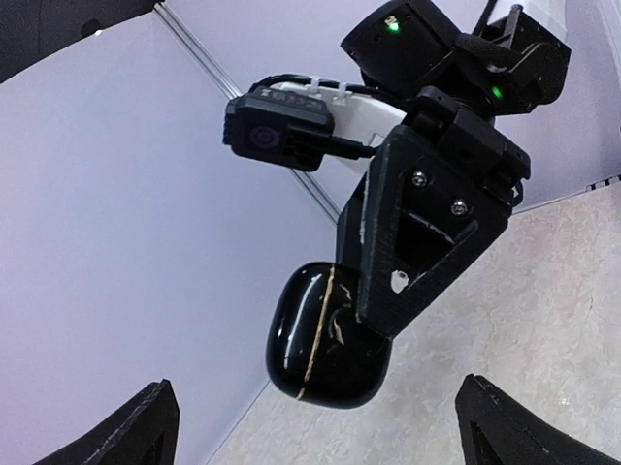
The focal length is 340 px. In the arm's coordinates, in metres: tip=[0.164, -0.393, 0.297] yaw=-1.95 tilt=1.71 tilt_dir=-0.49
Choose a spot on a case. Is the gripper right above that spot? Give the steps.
Case: at (325, 334)
Going straight down, the gripper lands: below the picture
Gap right in the picture ≈ 0.008 m
Gap up in the picture ≈ 0.027 m
Picture right, in the arm's axes = (cos(yaw), sin(yaw)) = (cos(-1.95), sin(-1.95)) = (-0.370, -0.929)
Picture up, in the arm's axes = (-sin(yaw), cos(yaw)) = (0.929, -0.370)
Move = gap right × picture right + gap up × picture up = 0.008 × (-0.370, -0.929) + 0.027 × (0.929, -0.370) = (0.022, -0.017) m
New position = tip + move = (0.164, -0.393) + (0.022, -0.017) = (0.186, -0.410) m
Distance to move = √(0.022² + (-0.017)²) = 0.028 m
Lined up (within 0.02 m)? 0.028 ≥ 0.02, so no
